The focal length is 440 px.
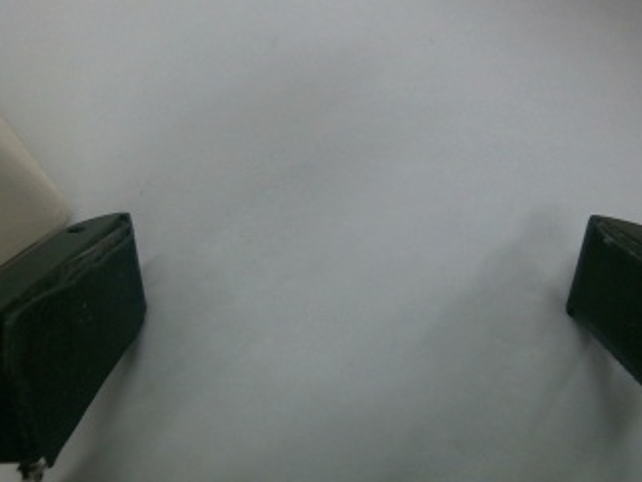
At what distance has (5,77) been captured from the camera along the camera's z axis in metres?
0.122

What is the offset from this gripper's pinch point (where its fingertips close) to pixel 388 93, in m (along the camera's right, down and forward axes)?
(0.008, -0.049, 0.010)

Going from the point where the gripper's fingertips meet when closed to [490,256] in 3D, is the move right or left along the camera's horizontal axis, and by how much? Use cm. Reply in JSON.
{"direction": "right", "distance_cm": 3.0}

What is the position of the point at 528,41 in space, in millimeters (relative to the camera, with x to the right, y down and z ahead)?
(64, -62, 133)

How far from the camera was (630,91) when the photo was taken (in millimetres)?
127

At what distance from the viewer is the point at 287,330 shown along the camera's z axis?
3.80 inches

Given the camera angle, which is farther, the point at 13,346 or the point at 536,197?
the point at 536,197

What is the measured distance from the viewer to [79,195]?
0.108 meters

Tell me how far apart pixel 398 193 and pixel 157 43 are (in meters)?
0.084

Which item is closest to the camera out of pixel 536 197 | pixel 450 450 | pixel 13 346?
pixel 13 346

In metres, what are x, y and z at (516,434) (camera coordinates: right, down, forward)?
(0.041, 0.040, 0.089)

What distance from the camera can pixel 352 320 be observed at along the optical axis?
0.098 metres

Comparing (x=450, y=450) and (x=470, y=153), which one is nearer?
(x=450, y=450)

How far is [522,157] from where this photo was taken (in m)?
0.116

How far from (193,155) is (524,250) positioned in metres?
0.087

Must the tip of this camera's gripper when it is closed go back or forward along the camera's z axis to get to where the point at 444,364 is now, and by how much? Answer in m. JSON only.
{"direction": "back", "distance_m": 0.019}

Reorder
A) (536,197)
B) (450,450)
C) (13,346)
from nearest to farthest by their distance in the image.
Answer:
(13,346) < (450,450) < (536,197)

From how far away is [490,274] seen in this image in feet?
0.338

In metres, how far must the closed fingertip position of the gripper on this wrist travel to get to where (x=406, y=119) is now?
0.043

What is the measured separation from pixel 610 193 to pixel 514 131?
30 mm

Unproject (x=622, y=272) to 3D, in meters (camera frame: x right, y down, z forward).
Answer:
(0.050, 0.005, 0.071)

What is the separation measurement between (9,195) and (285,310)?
0.199ft

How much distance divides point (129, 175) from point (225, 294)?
0.134 ft

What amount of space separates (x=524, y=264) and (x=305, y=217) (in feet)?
0.178

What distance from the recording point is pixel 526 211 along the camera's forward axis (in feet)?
0.360

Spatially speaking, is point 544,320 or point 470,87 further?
point 470,87

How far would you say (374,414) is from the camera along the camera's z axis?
3.55 inches
